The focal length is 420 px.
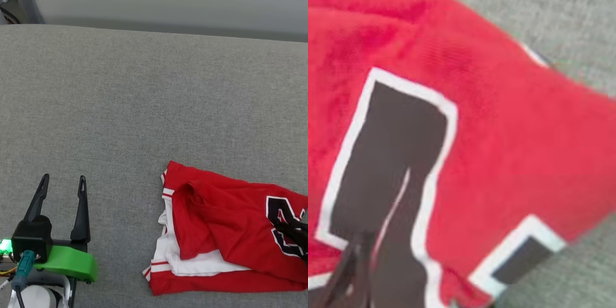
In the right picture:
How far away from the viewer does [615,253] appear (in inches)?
3.50

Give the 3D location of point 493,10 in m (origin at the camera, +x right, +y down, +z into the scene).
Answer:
(0.006, -0.032, 0.102)

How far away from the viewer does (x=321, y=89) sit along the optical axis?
10.7cm

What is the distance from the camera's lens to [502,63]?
0.293ft

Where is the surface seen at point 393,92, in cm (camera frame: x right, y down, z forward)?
(-1.6, -1.4, 10.0)

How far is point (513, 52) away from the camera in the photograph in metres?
0.093

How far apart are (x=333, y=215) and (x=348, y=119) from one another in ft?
0.081

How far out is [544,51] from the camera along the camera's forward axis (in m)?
0.098

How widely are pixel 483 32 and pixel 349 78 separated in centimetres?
3.4

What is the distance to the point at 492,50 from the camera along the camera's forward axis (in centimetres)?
9.3

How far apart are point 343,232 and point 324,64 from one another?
4.3cm

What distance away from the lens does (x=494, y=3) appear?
0.337ft

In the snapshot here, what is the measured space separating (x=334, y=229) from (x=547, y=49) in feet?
0.205

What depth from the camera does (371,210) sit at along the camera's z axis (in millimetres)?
95

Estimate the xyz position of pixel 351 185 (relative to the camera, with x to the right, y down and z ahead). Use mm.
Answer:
(-26, 7, 98)

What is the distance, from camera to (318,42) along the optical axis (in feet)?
0.347
